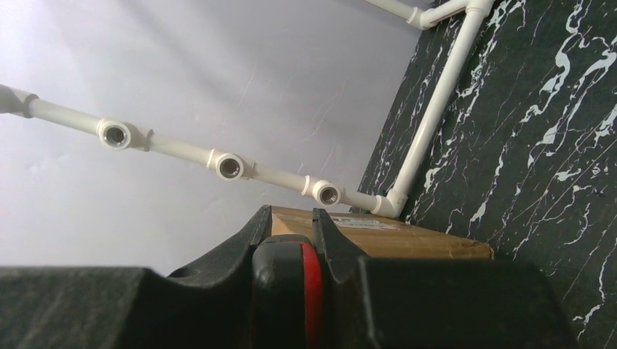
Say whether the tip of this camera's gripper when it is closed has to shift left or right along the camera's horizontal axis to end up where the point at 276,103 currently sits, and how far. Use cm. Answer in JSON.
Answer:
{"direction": "left", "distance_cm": 6.7}

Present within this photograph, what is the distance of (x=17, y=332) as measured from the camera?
0.029 m

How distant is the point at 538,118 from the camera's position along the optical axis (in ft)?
1.103

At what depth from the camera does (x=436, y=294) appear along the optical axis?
0.032 metres

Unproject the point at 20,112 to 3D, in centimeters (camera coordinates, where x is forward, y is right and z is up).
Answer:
(39.8, -36.8, 8.4)

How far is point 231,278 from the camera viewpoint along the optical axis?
0.070m

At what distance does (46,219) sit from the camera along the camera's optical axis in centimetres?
73.4

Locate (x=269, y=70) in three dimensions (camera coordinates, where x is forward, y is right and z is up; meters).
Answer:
(0.712, -0.089, 0.243)

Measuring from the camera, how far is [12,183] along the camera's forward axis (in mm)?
703

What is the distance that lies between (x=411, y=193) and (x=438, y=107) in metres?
0.143

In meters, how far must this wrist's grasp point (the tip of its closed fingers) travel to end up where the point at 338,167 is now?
0.652

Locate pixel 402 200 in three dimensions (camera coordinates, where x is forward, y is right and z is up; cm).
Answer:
(52.0, 15.5, -3.7)

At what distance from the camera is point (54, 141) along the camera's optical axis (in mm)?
693

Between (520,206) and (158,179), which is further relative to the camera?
(158,179)

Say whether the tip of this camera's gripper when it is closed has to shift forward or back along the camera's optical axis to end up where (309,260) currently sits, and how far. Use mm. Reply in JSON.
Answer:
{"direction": "back", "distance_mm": 65}

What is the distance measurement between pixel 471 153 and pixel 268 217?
37.1 cm

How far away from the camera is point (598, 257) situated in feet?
0.806

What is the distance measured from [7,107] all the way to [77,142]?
0.349 metres

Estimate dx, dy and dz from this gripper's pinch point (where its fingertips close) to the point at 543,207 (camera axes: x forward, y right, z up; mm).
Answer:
(151, 233, -11)

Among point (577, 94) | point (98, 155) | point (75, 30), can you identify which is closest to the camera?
point (577, 94)

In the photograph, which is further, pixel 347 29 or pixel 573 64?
pixel 347 29

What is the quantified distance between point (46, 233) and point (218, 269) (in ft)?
2.964

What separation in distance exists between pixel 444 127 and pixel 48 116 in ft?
1.848

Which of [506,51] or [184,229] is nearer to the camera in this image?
[506,51]

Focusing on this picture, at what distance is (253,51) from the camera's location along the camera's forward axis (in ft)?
2.287

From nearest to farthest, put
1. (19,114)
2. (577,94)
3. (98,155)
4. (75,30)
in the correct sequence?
1. (577,94)
2. (19,114)
3. (75,30)
4. (98,155)

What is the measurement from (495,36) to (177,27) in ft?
1.969
